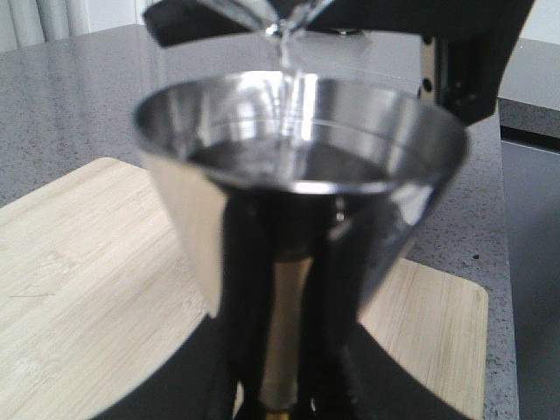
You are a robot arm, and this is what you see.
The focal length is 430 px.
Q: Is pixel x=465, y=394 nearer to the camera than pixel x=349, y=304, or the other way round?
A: pixel x=349, y=304
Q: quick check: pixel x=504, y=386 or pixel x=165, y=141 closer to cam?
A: pixel x=165, y=141
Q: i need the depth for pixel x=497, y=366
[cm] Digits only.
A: 22.2
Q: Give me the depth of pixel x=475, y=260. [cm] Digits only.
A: 29.4
